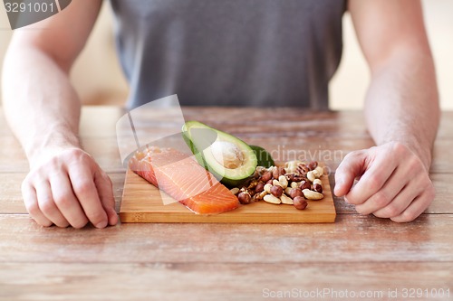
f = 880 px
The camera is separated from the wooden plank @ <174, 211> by 119.3 centimeters.
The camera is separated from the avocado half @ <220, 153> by 126.6 centimeters.
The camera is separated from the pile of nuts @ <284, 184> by 124.2 centimeters.
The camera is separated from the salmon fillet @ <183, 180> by 123.2 centimeters.
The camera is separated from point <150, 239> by 116.1 centimeters.
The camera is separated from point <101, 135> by 148.5 centimeters.
